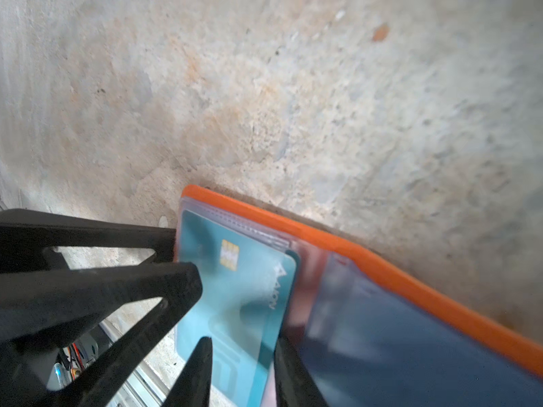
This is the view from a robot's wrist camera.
To place the teal credit card at pixel (247, 272) at the orange cover at pixel (501, 340), the robot would have to move it horizontally to the right in the image.
toward the teal credit card at pixel (247, 272), the camera-relative depth direction for the orange cover at pixel (501, 340): farther
best vertical move in the frame to get away from the teal credit card at pixel (247, 272): down
